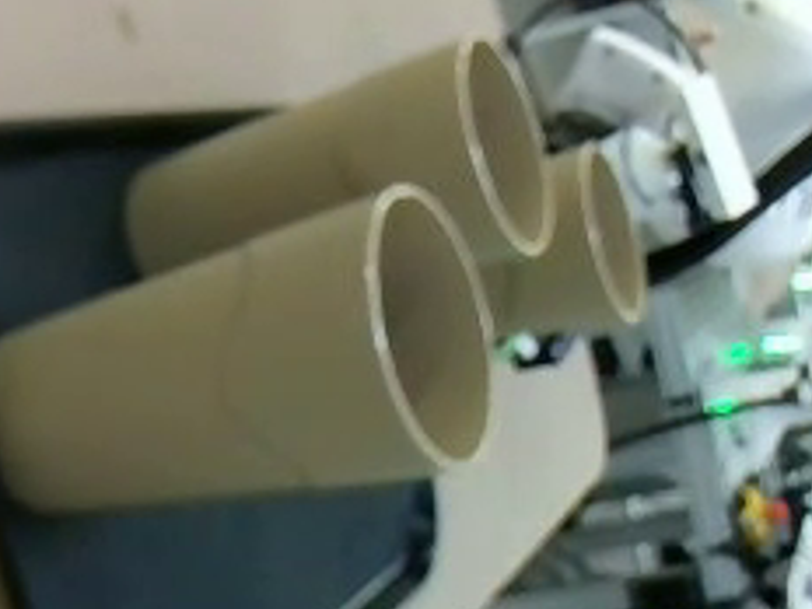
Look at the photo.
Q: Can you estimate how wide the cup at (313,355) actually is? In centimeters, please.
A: 7.2 cm.
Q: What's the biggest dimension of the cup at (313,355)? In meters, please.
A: 0.169 m.
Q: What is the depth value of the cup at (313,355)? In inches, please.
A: 13.6 in.
